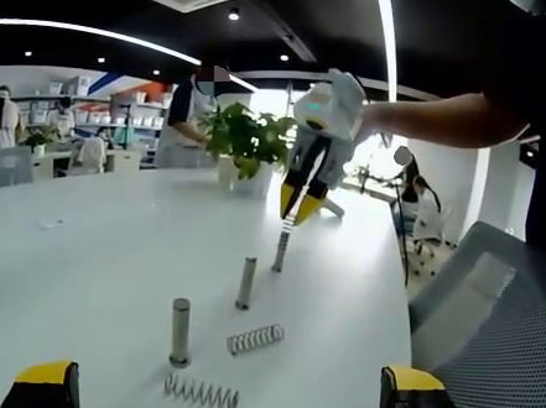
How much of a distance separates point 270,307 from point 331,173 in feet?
0.59

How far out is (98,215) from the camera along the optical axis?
1.497ft

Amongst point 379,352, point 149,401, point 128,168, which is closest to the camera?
point 149,401

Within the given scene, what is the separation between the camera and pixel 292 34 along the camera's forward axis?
11.126 feet

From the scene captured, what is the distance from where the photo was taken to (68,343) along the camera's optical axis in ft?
0.46

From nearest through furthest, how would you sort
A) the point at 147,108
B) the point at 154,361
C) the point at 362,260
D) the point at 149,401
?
the point at 149,401
the point at 154,361
the point at 362,260
the point at 147,108

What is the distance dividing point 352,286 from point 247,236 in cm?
21.7

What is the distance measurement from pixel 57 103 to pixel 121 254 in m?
4.87

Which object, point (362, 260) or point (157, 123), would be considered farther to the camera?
point (157, 123)

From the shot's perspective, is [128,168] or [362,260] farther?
[128,168]

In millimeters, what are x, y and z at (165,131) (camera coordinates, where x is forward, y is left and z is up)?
(1486, 645, 470)

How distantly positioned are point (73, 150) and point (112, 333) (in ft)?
9.24

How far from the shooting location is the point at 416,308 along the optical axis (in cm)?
33.2

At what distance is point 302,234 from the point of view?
0.57 metres

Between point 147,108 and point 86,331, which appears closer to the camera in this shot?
point 86,331

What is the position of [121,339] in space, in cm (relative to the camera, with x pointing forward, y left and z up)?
(16.8, 12.4, -11.0)

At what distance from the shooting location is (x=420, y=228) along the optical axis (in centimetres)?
285.0

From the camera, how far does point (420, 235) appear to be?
2855 mm

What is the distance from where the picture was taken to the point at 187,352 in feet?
0.54

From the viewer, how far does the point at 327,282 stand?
1.168 ft

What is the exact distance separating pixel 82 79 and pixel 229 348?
526.3 cm

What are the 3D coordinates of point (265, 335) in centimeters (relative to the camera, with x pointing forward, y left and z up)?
(22.0, 0.4, -12.1)

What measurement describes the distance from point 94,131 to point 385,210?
4681 mm
